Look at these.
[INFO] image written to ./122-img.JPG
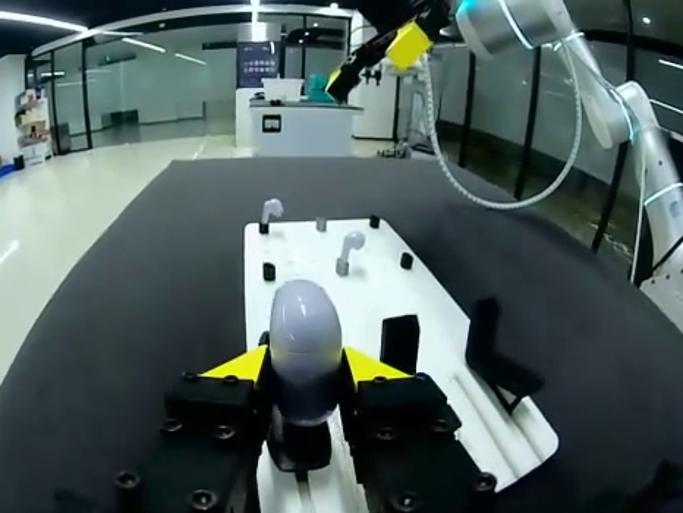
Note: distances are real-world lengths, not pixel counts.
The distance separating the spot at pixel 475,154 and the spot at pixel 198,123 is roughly 402 centimetres.
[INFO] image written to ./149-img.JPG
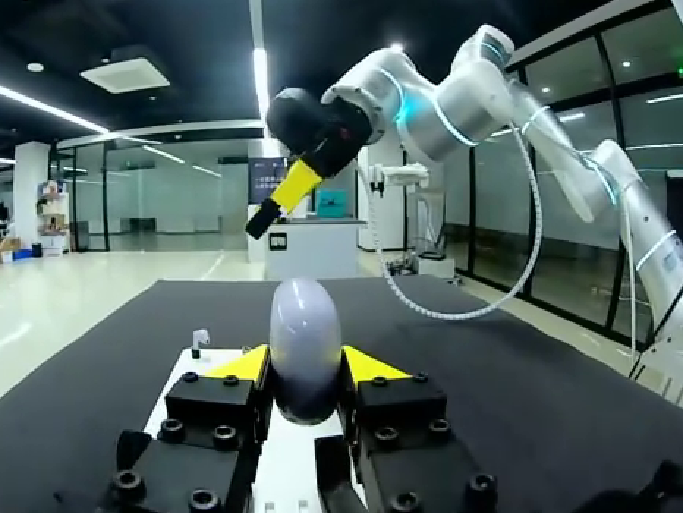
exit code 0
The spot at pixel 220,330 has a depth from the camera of 41 centimetres.
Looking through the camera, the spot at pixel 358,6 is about 218 centimetres away.
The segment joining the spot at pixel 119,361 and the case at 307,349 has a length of 32 centimetres.
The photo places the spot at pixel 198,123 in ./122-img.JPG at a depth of 413 centimetres.
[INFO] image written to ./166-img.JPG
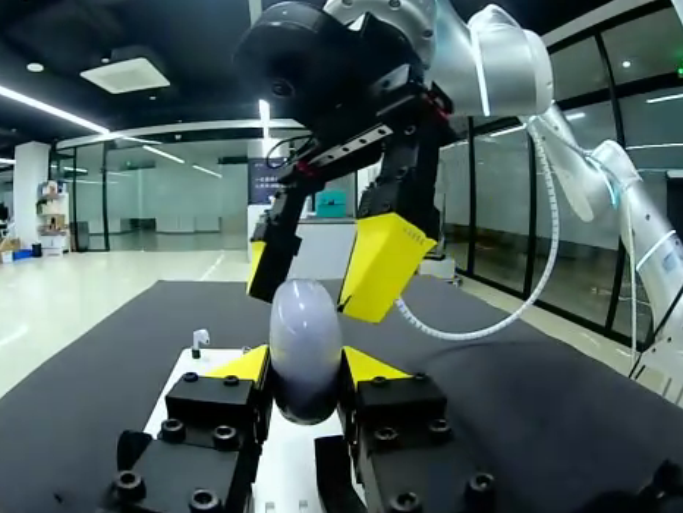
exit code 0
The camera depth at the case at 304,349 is 10 centimetres.
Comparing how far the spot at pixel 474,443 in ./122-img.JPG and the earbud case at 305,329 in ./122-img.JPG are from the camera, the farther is the spot at pixel 474,443 in ./122-img.JPG.
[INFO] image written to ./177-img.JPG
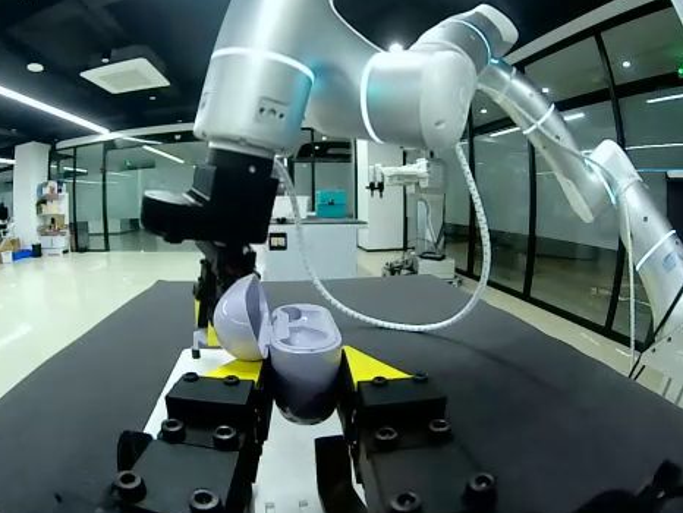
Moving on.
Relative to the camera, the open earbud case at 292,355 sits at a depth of 11 centimetres.
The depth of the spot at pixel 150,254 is 437 centimetres.
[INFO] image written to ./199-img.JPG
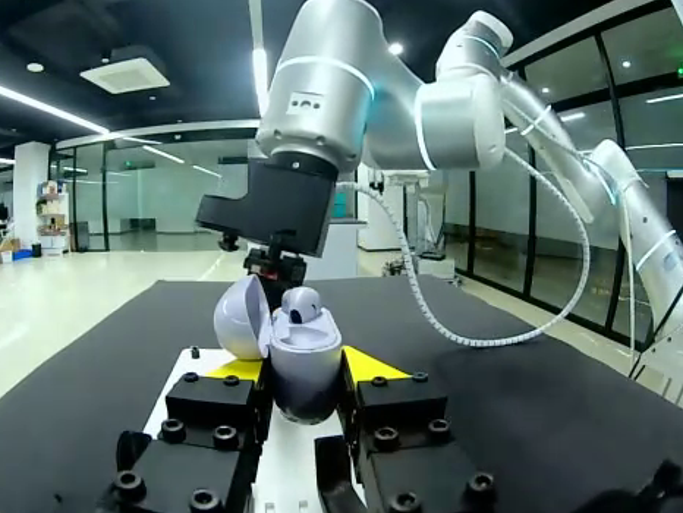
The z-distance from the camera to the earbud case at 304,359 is 11 centimetres.
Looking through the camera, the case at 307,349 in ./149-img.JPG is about 10 centimetres away.
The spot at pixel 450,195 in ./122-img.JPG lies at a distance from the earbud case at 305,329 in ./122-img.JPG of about 46 centimetres.
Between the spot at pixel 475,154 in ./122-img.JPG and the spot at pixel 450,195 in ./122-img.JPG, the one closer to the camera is the spot at pixel 450,195 in ./122-img.JPG.
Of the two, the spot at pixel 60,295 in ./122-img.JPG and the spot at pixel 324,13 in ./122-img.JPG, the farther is the spot at pixel 324,13 in ./122-img.JPG.
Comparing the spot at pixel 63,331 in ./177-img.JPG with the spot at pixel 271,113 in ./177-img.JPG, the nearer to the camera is the spot at pixel 271,113 in ./177-img.JPG.
